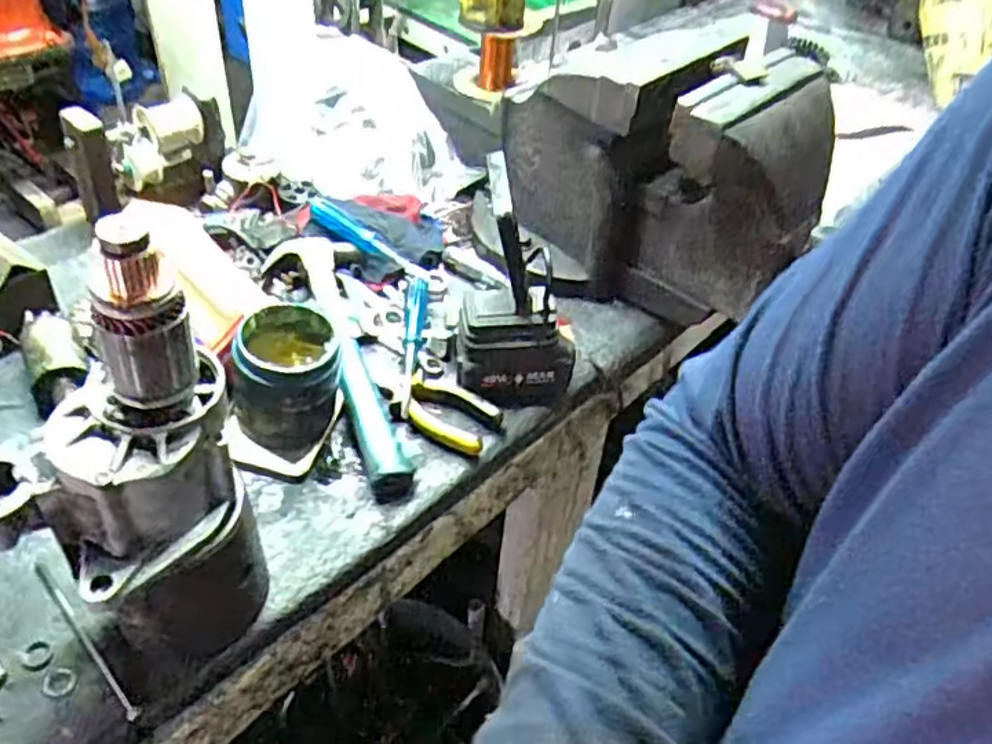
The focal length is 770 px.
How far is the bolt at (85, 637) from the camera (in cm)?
57.2
